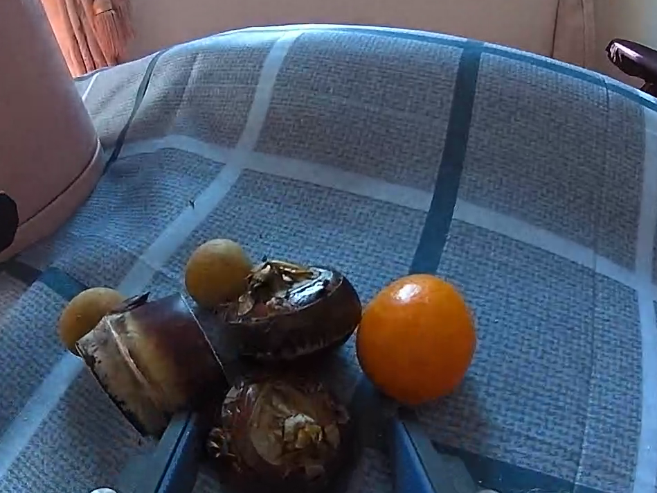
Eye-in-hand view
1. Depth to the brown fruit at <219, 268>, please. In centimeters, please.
15.0
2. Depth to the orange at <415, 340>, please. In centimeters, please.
11.2
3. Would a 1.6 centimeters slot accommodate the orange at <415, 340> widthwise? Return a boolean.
false
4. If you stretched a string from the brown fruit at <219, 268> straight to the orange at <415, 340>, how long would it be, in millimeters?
74
